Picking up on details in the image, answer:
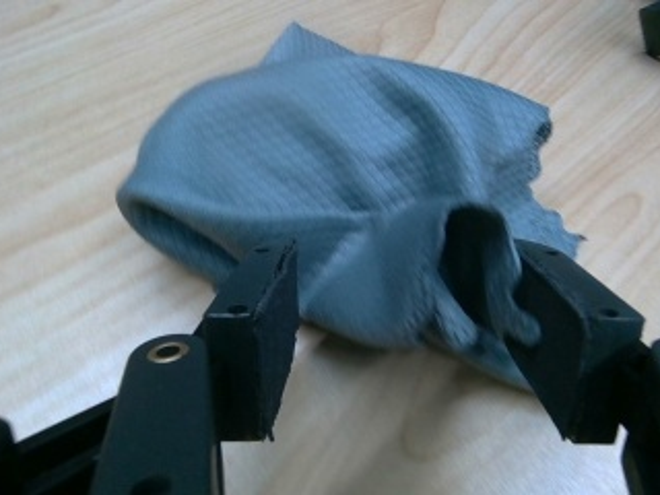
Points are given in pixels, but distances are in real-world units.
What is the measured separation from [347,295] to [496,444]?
5.3 cm

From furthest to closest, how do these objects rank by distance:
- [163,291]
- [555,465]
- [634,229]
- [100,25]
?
[100,25]
[634,229]
[163,291]
[555,465]

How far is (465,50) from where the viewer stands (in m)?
0.200

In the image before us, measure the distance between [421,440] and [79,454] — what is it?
0.240 ft

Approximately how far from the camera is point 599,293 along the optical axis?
7.2 centimetres

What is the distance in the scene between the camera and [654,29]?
0.199m

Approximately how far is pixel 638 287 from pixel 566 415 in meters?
0.087

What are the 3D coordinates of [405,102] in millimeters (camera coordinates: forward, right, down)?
(105, 18, -34)

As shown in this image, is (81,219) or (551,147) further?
(551,147)

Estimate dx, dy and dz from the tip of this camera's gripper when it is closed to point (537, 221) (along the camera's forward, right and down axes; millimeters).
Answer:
(11, 42, -15)

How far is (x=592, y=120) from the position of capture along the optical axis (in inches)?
7.00

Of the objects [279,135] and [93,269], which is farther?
[93,269]

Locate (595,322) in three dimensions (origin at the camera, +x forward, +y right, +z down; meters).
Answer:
(0.065, 0.040, 0.011)

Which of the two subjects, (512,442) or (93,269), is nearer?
(512,442)

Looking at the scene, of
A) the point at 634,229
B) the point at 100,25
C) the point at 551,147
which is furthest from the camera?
the point at 100,25

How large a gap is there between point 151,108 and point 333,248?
0.106 m

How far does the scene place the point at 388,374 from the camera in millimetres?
116

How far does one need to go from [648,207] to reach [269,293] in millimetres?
148

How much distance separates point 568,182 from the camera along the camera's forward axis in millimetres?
157

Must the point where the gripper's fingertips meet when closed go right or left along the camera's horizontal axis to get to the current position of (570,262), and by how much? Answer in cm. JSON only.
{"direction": "right", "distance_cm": 2.9}

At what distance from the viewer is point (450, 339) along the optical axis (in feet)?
0.300

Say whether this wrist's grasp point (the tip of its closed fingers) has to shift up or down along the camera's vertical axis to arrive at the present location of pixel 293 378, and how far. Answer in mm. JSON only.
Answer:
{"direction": "down", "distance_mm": 26}

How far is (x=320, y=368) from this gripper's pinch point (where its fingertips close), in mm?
30

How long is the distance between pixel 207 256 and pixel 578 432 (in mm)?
85

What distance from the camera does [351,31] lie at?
0.203 metres

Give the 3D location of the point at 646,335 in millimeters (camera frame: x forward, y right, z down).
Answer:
(125, 93, 26)

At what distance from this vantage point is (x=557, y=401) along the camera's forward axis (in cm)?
7.3
